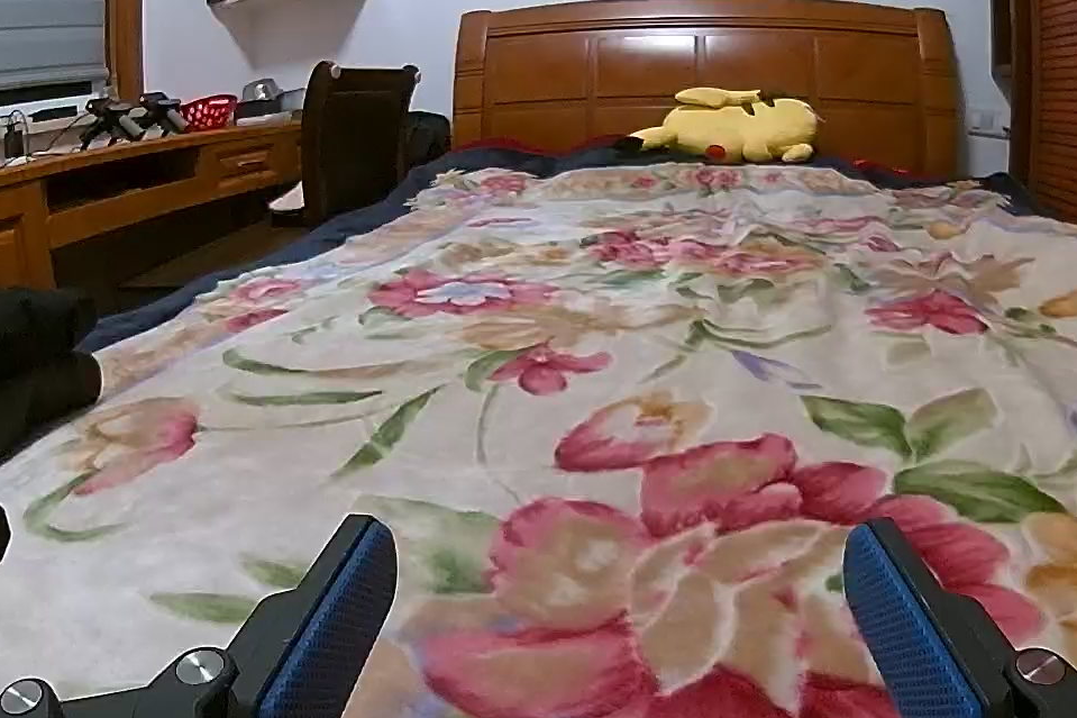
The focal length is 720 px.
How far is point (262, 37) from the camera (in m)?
1.97
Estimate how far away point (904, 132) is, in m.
1.75
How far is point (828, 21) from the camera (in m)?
1.74
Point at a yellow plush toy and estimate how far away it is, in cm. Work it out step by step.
Pixel: (714, 123)
Edges: (663, 121), (815, 129)
Size in pixels = sqrt((815 - 663)**2 + (129 - 121)**2) = 152 px
Actual size ~ 36.6 cm
Depth = focal length * actual size / size in pixels = 720 * 36.6 / 152 = 173.4 cm
